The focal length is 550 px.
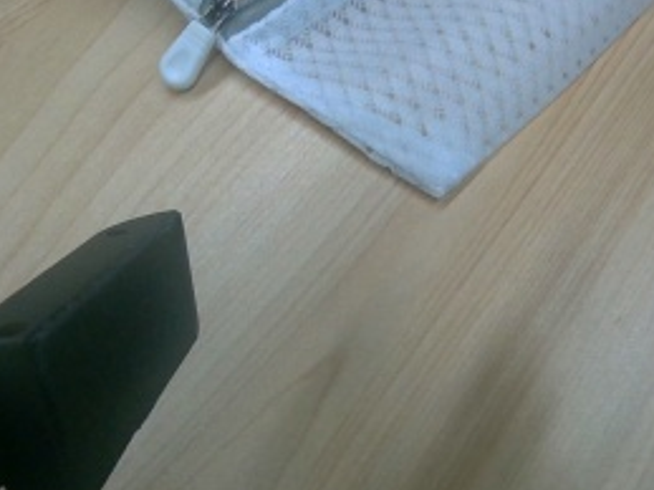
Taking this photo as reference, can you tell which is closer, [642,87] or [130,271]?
[130,271]

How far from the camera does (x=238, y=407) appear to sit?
131 millimetres

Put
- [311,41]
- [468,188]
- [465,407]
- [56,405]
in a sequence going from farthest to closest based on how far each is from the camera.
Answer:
1. [311,41]
2. [468,188]
3. [465,407]
4. [56,405]

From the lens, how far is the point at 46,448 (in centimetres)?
6.7

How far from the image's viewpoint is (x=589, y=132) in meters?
0.151

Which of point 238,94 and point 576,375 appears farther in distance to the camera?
point 238,94

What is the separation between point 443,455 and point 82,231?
0.107m

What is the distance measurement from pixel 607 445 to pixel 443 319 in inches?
1.93

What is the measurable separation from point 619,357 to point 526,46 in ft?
0.320

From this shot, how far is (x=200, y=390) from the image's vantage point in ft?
0.439

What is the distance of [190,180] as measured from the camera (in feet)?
0.507

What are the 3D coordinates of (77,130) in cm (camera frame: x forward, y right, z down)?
(16.3, -6.8, -3.2)

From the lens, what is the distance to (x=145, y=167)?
0.157 metres

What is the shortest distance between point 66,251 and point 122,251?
7.6 centimetres

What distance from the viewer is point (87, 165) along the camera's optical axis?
15.9cm

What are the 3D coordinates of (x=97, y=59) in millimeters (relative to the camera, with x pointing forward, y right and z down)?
(172, -66, -54)

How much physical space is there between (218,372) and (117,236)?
0.182 ft

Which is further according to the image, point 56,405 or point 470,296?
point 470,296

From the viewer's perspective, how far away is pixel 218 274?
14.4 centimetres

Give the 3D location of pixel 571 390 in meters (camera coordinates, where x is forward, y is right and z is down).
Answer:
(0.126, 0.060, 0.035)

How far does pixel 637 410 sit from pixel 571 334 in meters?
0.024

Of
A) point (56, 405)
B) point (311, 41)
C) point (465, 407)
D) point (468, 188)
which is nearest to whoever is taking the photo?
point (56, 405)

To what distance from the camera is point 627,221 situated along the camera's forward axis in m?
0.140
